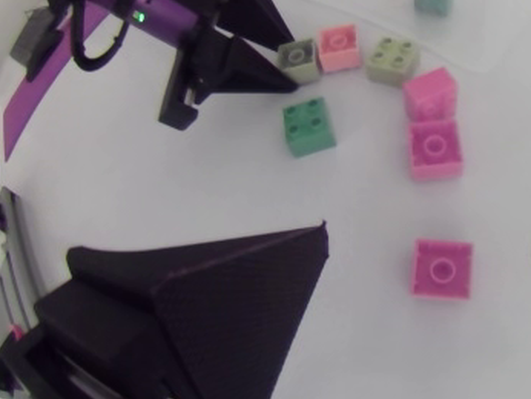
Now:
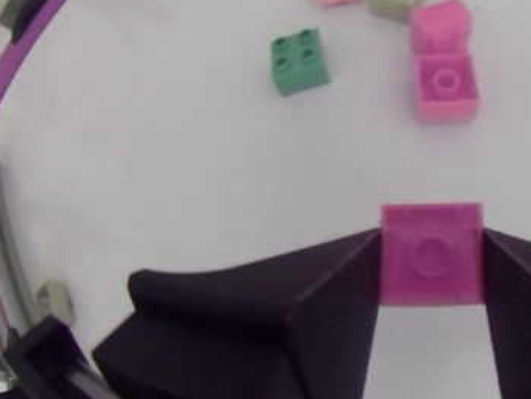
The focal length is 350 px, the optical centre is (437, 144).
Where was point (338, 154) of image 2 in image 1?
[345, 209]
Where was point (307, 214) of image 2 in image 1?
hidden
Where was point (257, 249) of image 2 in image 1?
hidden
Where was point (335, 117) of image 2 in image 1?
[341, 177]
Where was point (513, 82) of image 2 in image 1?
[496, 139]
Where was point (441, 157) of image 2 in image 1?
[433, 210]
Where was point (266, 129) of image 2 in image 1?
[282, 187]
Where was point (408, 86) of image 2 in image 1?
[404, 148]
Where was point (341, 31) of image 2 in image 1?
[344, 96]
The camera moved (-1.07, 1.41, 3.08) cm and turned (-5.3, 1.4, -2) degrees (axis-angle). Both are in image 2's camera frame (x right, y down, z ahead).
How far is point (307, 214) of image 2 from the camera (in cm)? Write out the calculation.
In image 1: hidden, so can't triangulate
Estimated depth ≈ 16.8 cm
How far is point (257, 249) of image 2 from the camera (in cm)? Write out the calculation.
In image 1: hidden, so can't triangulate
Estimated depth ≈ 15.8 cm
